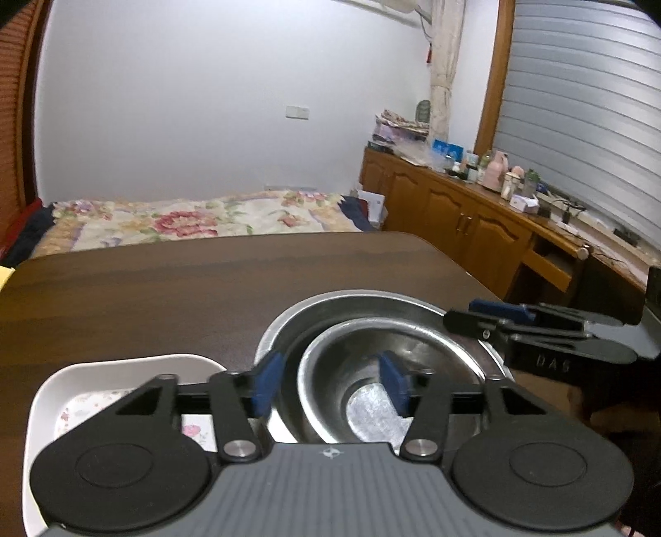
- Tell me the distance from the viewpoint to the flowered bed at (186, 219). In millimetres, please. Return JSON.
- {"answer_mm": 1072}
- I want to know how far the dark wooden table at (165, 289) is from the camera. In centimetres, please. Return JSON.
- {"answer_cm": 28.7}
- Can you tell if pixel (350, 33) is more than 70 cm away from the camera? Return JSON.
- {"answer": true}
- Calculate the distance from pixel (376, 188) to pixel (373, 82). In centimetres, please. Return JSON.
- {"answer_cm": 84.5}
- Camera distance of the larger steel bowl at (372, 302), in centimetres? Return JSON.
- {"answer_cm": 21.0}
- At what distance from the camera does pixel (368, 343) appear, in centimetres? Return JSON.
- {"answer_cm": 20.1}
